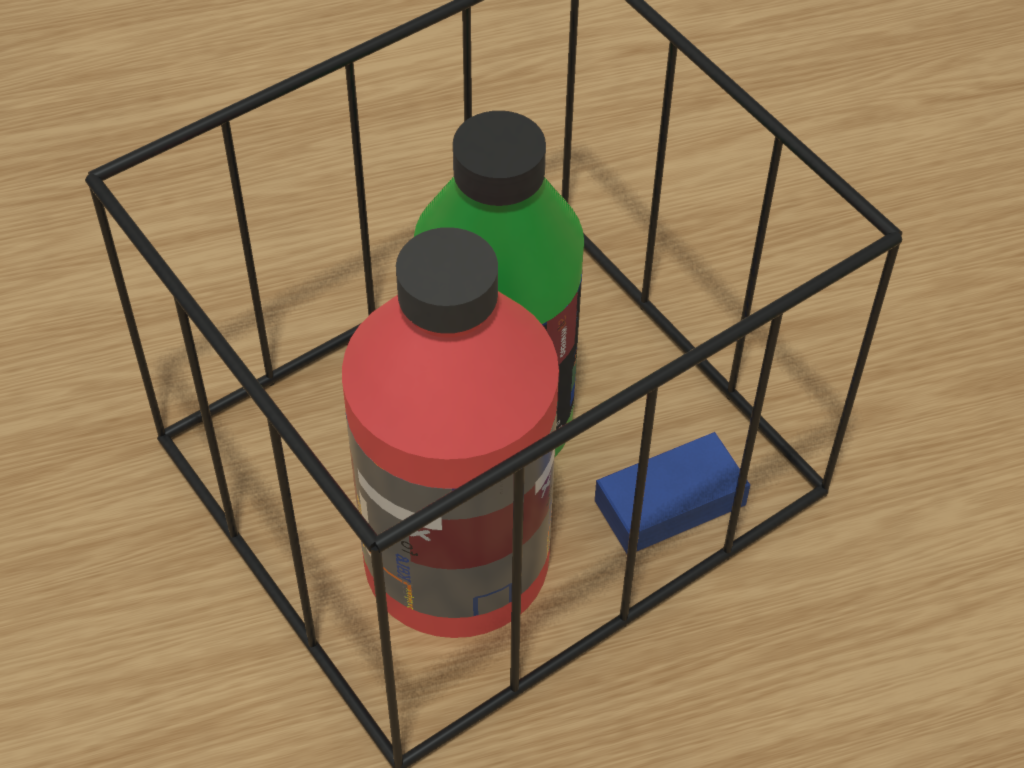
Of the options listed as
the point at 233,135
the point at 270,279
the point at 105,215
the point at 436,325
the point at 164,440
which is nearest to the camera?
the point at 436,325

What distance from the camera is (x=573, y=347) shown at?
62.1 cm

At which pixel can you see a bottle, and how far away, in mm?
[446,425], 521 mm

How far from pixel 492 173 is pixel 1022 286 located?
0.916 feet

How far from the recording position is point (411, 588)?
1.954 ft

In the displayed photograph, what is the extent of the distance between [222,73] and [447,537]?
0.32 m

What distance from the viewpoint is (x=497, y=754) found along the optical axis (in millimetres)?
592

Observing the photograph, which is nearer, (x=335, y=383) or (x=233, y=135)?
(x=335, y=383)

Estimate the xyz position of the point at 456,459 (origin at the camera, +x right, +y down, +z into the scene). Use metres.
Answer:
(-0.017, 0.023, 0.525)

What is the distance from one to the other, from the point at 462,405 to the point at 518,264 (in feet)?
0.23

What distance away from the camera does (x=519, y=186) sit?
54.9cm

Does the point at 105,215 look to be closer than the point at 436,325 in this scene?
No

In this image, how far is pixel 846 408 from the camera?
60.8 cm

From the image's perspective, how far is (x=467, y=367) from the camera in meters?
0.52

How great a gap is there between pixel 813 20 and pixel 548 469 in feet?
1.12

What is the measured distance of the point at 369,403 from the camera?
529mm

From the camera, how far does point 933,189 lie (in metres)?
0.75

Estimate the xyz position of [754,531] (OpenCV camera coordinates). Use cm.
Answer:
(9.0, 5.5, 63.9)
